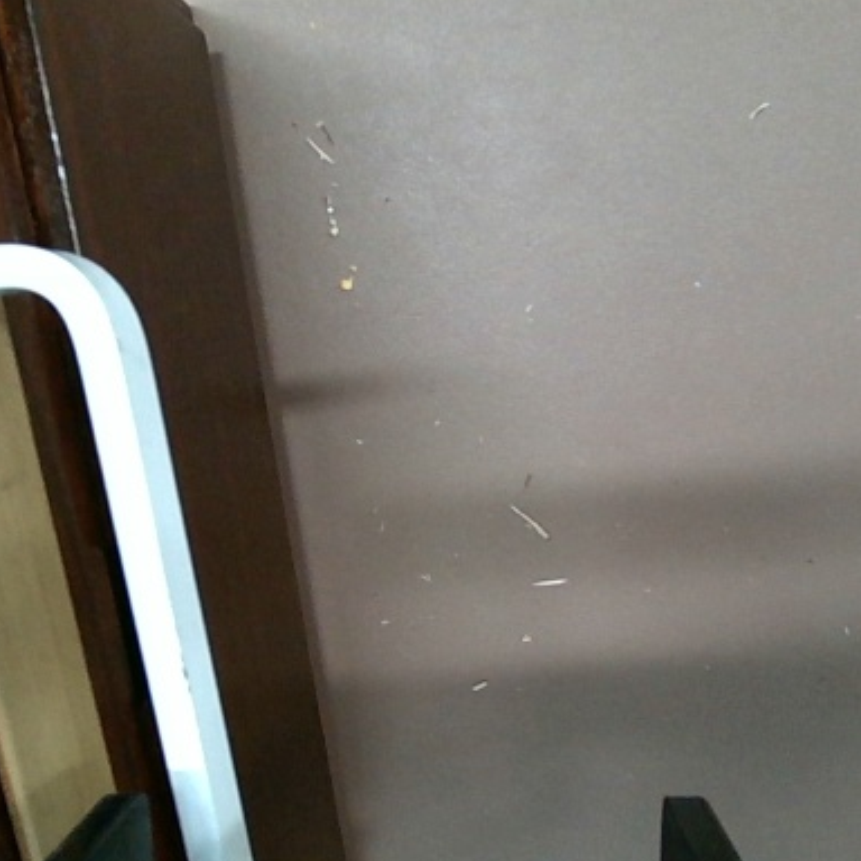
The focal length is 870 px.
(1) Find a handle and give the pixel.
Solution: (160,619)
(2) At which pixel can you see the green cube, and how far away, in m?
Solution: not in view
